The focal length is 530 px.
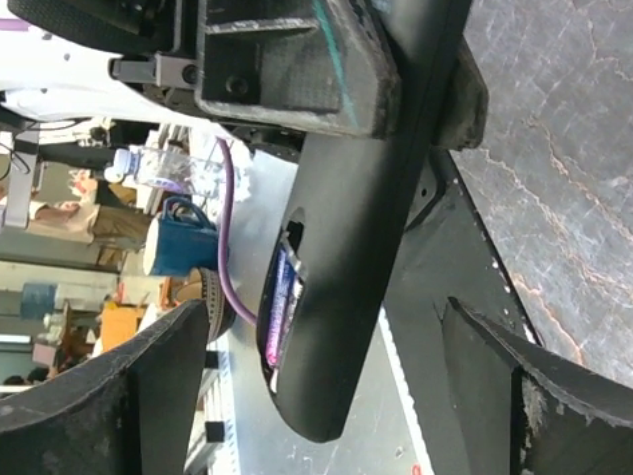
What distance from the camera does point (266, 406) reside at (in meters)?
0.608

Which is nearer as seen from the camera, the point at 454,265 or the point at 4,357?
the point at 454,265

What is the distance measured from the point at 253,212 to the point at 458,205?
1.372 feet

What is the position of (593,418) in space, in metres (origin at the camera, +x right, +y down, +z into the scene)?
(0.036, 0.024, 0.066)

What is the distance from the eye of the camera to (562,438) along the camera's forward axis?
0.075 meters

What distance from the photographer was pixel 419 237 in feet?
1.324

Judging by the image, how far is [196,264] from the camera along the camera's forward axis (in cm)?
75.8

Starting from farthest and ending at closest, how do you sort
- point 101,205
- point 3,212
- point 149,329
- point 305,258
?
point 101,205 > point 3,212 > point 305,258 > point 149,329

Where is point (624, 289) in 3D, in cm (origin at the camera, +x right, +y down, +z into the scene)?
(15.4, 2.6, 25.5)

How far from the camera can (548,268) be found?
297mm

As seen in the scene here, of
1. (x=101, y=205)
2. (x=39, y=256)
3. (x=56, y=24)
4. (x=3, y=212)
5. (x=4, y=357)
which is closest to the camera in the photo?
(x=56, y=24)

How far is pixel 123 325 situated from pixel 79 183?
1069mm

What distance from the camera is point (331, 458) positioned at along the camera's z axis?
0.466 metres

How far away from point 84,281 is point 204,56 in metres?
5.342

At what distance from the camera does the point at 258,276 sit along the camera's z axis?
692 millimetres

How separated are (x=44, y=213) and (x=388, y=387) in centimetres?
365.6

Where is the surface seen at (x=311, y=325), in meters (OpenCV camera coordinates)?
(-0.001, 0.024, 0.141)

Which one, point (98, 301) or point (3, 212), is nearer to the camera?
point (3, 212)

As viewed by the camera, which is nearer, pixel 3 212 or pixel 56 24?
pixel 56 24

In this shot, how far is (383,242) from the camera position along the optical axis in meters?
0.124

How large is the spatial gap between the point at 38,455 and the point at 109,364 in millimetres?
34

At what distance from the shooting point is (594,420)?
0.216 ft

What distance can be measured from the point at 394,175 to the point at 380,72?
0.025 m
